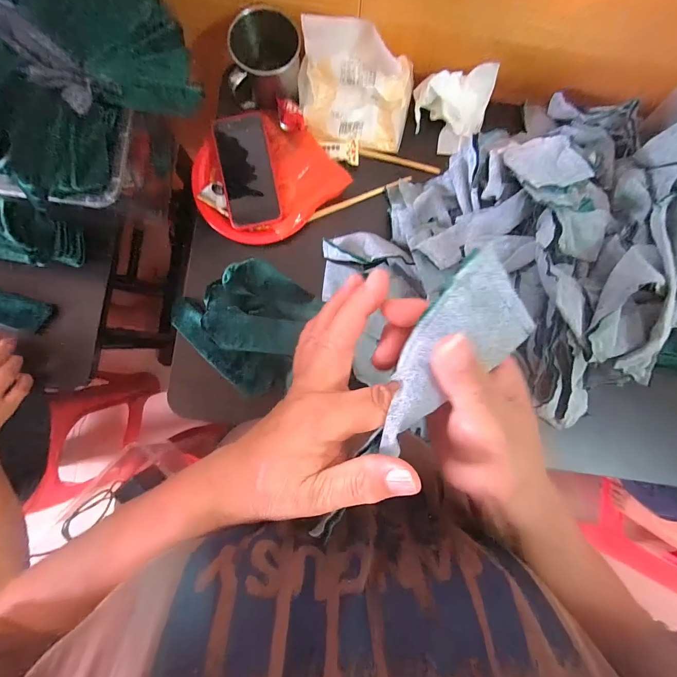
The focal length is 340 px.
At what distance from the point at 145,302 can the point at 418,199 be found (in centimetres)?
52.3

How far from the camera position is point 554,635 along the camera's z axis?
16.8cm

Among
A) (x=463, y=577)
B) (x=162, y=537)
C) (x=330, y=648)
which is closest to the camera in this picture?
(x=330, y=648)

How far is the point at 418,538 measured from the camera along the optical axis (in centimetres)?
20.7

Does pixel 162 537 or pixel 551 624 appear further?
pixel 162 537

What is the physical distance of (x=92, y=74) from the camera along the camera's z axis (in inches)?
10.66

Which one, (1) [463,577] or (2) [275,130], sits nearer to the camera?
(1) [463,577]

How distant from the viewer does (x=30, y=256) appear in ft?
1.249

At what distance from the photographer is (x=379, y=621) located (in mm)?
170

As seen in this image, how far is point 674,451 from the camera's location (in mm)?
557

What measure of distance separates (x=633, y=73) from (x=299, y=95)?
424 millimetres

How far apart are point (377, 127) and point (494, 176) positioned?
0.564ft

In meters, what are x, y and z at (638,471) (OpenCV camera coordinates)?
(0.541, 0.239, 0.621)

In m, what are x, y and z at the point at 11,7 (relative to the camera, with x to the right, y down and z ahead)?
(-0.227, -0.230, 0.230)

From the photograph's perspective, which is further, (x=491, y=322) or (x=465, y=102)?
(x=465, y=102)

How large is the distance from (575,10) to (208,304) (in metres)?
0.574

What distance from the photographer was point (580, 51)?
17.12 inches

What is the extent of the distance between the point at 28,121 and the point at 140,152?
1.069ft

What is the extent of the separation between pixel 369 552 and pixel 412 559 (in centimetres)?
2.5

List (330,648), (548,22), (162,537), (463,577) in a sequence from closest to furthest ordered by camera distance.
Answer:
1. (330,648)
2. (463,577)
3. (162,537)
4. (548,22)

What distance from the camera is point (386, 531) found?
0.214 meters

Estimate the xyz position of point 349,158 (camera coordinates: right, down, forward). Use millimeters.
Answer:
(15, -242, 451)

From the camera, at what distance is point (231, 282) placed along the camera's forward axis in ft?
1.411
